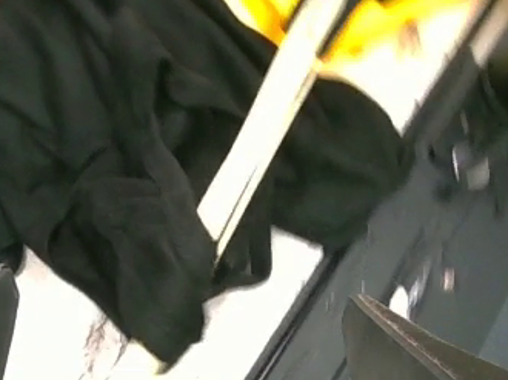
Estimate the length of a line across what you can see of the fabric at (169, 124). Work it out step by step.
Actual size ≈ 22.7 cm
Opposite edges: (66, 278), (239, 22)
Size in pixels = √((239 - 66)² + (278 - 22)²) = 309 px
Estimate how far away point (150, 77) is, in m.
0.391
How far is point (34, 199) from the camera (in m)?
0.405
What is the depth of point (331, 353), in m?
0.427
